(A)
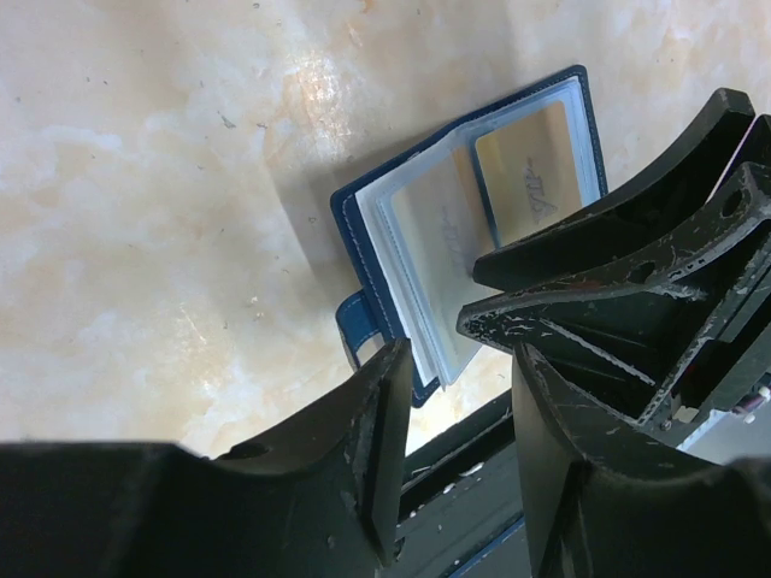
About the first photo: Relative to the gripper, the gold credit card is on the right.
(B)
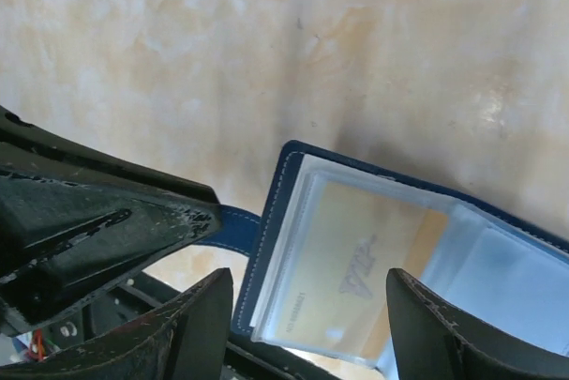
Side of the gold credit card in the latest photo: right.
